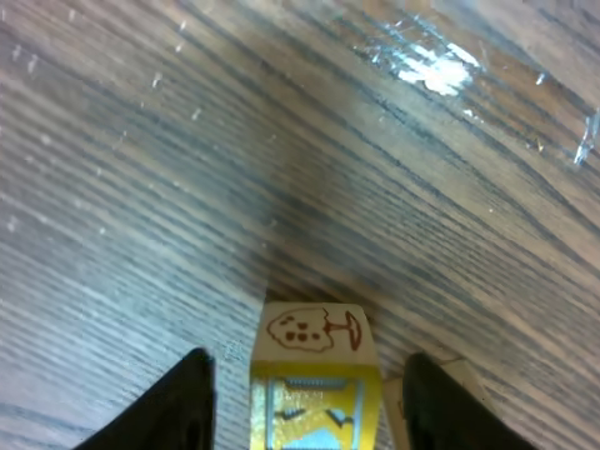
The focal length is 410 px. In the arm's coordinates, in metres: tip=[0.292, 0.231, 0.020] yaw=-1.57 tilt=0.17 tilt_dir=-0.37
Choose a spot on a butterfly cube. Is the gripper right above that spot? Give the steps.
Butterfly cube: pixel (315, 374)
Spot straight below the gripper: (318, 372)
Error right in the picture ≈ 0.000 m
Error up in the picture ≈ 0.001 m
Picture right, in the arm's axes = (cos(yaw), sin(yaw)) = (cos(-1.57), sin(-1.57)) = (0.001, -1.000)
Picture up, in the arm's axes = (-sin(yaw), cos(yaw)) = (1.000, 0.001)
Move = error right · picture right + error up · picture up = 0.000 · (0.001, -1.000) + 0.001 · (1.000, 0.001) = (0.001, 0.000) m
New position = tip + move = (0.292, 0.231) + (0.001, 0.000) = (0.293, 0.231) m
Length of the move = √(0.001² + 0.000²) = 0.001 m
Lined up (within 0.02 m)? 0.001 < 0.02, so yes
